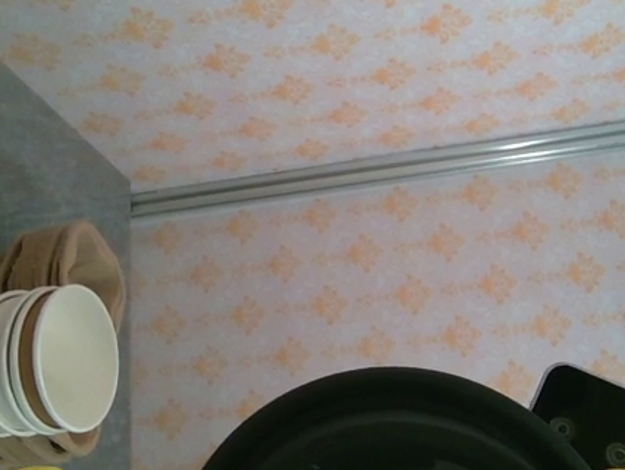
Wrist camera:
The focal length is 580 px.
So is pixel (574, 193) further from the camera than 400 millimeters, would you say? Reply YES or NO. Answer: YES
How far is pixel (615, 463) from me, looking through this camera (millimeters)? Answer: 173 millimeters
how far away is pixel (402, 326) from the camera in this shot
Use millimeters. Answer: 816 millimeters
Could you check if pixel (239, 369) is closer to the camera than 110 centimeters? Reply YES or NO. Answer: YES
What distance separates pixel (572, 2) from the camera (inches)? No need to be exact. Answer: 24 inches
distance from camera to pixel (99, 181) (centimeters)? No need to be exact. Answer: 80 centimeters
